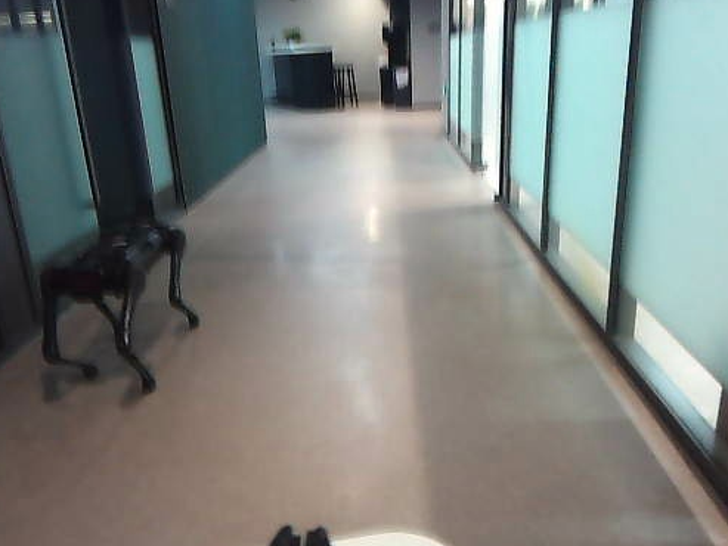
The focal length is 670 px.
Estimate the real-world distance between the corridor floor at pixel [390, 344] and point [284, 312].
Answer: 0.531 m
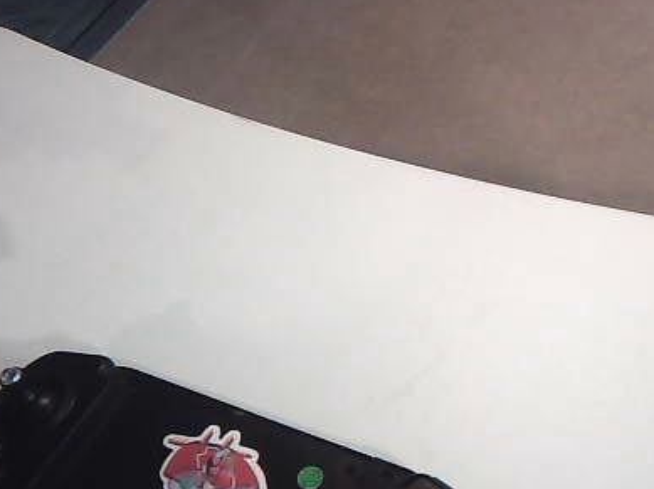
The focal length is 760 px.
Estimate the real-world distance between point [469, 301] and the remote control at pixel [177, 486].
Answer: 0.152 m
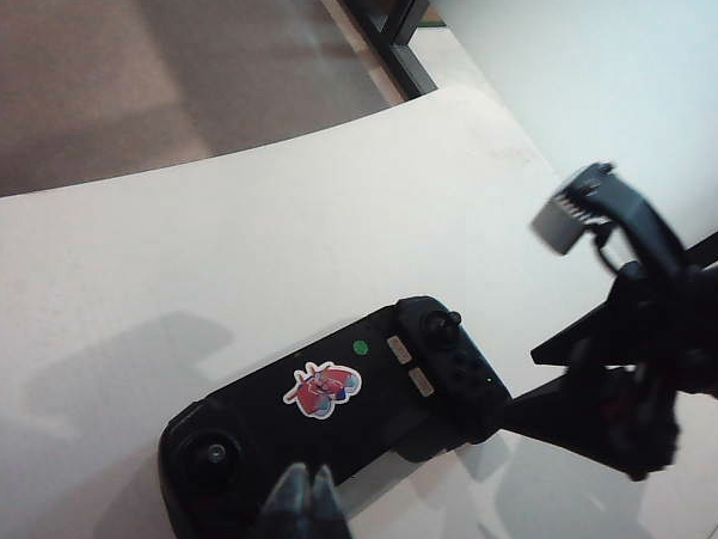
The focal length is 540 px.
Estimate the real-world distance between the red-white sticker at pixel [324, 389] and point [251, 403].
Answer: 0.046 m
